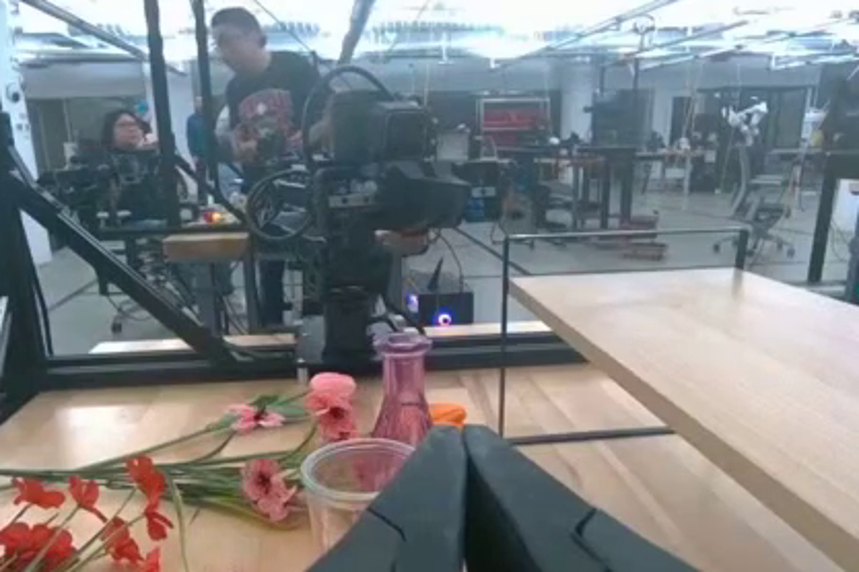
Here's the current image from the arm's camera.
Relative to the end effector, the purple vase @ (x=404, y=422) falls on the left.
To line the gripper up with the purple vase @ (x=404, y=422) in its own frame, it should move 1.3 cm to the left and 11.9 cm down.
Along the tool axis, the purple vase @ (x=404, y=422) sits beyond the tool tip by 25.2 cm.
